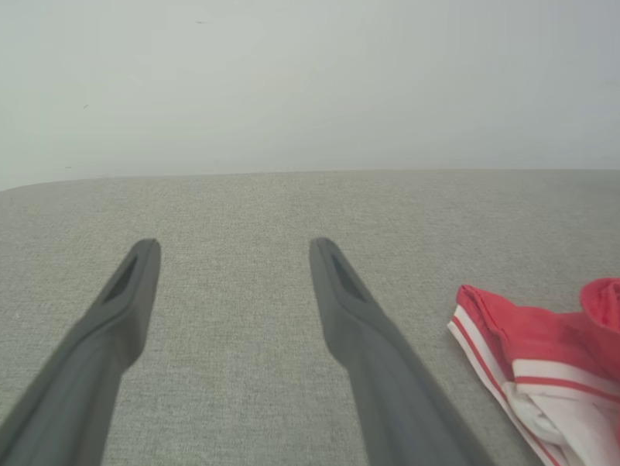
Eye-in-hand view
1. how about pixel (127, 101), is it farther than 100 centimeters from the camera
no
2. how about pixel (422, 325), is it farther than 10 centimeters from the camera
yes
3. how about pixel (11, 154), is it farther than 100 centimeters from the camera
no
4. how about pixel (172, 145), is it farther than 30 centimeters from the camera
yes
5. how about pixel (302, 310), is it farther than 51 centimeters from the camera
no
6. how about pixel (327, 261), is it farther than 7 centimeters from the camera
yes
